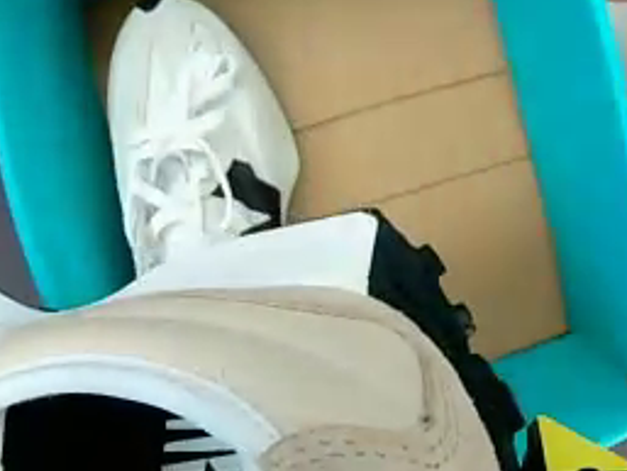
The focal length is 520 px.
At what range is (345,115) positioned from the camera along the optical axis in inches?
13.42

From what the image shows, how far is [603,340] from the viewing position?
301mm

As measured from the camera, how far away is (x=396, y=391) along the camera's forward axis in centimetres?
7.6

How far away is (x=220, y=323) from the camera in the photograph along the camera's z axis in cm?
8.1

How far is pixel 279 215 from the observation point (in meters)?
0.314

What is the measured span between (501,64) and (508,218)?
11.1cm

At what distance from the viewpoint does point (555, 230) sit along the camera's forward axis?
1.111 feet

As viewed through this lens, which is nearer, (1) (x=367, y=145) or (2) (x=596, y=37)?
(2) (x=596, y=37)

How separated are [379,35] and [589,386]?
27.4cm

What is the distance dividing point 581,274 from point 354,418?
0.975 ft

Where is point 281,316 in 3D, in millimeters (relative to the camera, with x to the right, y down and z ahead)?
(-6, 13, 85)

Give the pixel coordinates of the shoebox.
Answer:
(569, 118)

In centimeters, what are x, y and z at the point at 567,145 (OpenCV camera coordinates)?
(14.8, -5.5, 27.4)

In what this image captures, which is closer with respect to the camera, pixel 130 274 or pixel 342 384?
pixel 342 384

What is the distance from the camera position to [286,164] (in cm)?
32.1

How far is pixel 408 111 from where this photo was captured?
338 millimetres

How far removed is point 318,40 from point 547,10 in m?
0.153

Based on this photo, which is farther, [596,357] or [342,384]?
[596,357]

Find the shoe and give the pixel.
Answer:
[167,440]
